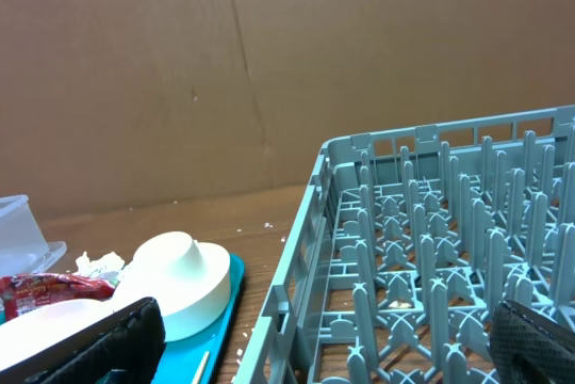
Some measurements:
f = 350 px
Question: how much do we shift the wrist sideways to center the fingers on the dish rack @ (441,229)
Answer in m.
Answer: 0.135 m right or so.

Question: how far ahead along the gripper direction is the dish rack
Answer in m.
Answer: 0.283 m or so.

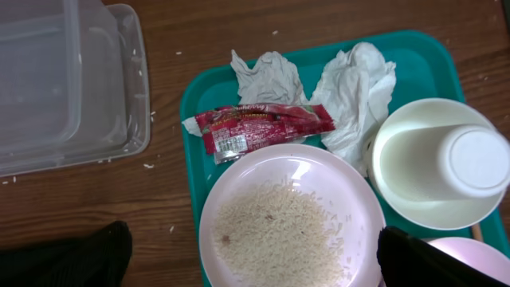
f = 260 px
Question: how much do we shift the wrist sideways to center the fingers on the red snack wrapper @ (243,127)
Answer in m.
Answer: 0.013 m left or so.

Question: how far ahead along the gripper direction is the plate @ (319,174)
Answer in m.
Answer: 0.165 m or so.

